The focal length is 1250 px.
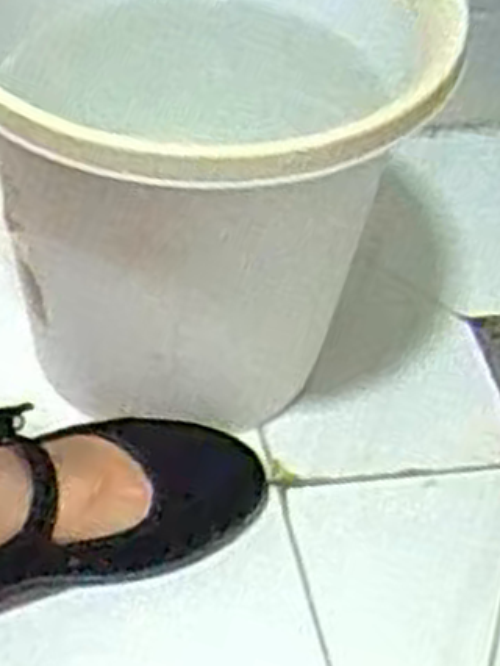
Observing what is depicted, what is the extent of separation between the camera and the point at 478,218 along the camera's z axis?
849mm

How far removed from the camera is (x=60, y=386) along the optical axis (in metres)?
0.712

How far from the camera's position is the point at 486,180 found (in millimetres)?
877

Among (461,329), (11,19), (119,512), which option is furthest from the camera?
(461,329)

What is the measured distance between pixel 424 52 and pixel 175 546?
29.4 centimetres

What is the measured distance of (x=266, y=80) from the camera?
0.720 metres

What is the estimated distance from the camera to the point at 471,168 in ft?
2.888

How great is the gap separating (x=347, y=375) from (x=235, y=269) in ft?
0.737

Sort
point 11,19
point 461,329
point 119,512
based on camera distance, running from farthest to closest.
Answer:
point 461,329, point 11,19, point 119,512

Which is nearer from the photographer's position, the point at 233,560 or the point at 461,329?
the point at 233,560

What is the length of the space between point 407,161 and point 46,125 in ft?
1.285

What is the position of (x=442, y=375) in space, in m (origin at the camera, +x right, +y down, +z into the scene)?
(0.116, 0.025, 0.781)

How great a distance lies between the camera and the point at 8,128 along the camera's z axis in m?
0.531

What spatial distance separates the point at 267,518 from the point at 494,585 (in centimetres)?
12.3

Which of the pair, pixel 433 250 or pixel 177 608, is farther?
pixel 433 250

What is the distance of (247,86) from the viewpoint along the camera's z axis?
0.725 metres

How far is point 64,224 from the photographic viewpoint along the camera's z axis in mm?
592

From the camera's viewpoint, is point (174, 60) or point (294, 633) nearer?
point (294, 633)

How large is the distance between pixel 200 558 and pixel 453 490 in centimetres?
15.4

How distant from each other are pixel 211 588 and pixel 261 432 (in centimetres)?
10.4

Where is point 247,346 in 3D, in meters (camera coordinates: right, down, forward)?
(-0.002, 0.006, 0.630)

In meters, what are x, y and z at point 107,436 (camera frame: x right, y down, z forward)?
(-0.079, 0.057, 0.689)

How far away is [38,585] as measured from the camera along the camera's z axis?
2.062 ft
